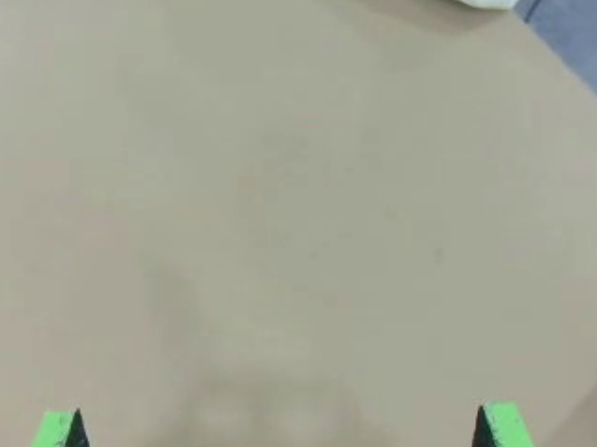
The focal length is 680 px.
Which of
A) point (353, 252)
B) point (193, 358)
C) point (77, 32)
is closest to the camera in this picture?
point (193, 358)

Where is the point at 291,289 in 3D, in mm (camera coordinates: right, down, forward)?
(-5, 46, 470)

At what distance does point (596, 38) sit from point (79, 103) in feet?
5.117

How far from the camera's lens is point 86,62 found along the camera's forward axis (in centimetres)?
51.0

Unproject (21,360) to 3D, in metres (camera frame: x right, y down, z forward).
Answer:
(-0.194, 0.095, 0.441)

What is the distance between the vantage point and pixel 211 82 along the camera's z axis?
51.2 centimetres

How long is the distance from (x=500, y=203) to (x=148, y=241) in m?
0.263

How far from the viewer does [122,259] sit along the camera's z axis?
467 millimetres

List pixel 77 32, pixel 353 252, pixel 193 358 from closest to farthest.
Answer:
pixel 193 358, pixel 353 252, pixel 77 32

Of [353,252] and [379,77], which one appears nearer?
[353,252]

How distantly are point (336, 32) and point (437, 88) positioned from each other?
0.093m

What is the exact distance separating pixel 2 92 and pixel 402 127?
316mm

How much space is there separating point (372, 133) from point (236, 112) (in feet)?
0.342

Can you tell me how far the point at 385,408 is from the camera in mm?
450

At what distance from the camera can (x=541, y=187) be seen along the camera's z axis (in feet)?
1.665

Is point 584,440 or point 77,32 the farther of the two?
point 77,32

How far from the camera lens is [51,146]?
48.8 cm

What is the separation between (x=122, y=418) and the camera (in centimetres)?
43.5

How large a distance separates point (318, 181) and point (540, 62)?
224 millimetres

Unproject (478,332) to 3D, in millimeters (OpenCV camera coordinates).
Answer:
(129, 78, 471)

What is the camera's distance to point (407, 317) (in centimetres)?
47.0

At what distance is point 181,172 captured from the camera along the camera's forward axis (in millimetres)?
489

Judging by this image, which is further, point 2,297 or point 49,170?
point 49,170
